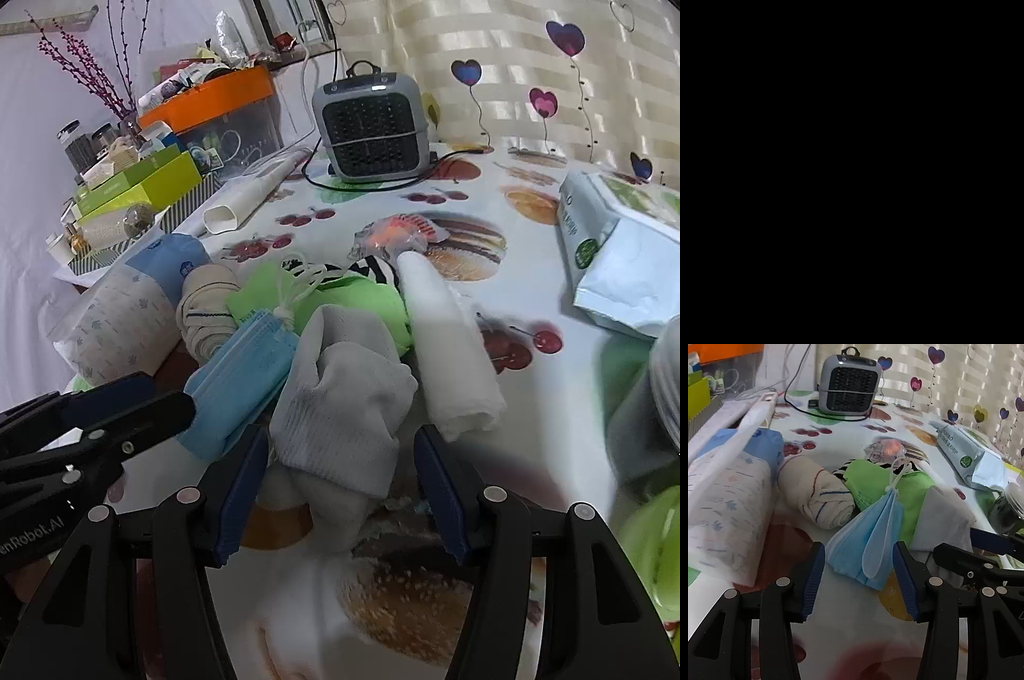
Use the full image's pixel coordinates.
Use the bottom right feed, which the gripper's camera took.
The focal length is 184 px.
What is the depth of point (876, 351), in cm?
40.7
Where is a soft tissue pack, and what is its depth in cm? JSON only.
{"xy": [715, 505], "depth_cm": 8.9}
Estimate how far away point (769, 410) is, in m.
0.27
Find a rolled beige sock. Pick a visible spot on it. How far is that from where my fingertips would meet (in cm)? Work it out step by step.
Where the fingertips would meet: at (857, 546), depth ≈ 13.1 cm
Rolled beige sock: at (819, 496), depth ≈ 14.6 cm
Ahead = object depth − fingertip depth = 14.6 − 13.1 = 1.5 cm
Right of the fingertips ≈ -3.0 cm
Down from the fingertips ≈ -3.7 cm
Straight-line distance = √(ahead² + right² + down²) = √(1.5² + (-3.0)² + (-3.7)²) = 5.0 cm
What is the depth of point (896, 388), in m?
0.49
